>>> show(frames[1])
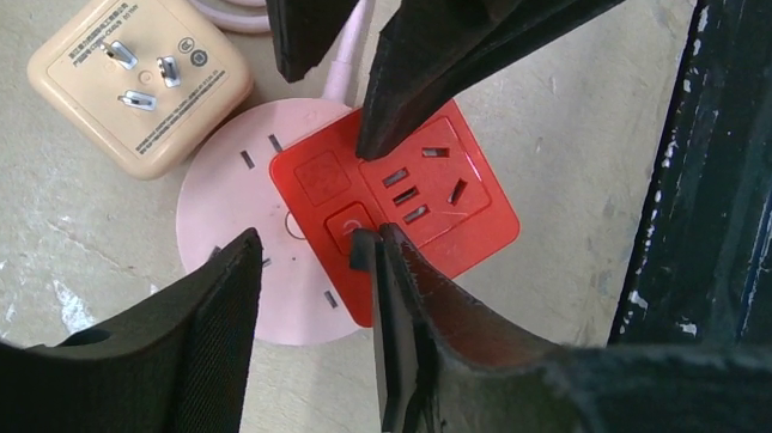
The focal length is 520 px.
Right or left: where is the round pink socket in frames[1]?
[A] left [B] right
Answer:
[A]
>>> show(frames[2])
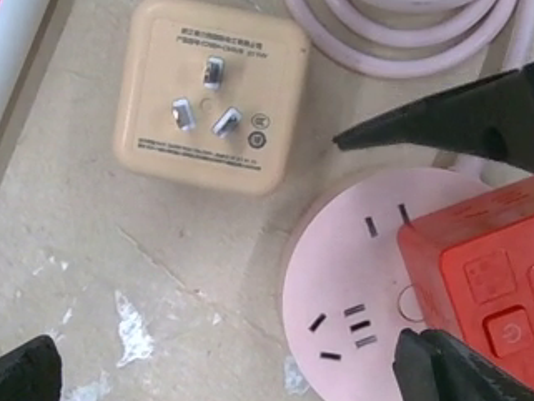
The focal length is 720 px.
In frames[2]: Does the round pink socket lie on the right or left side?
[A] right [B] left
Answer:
[A]
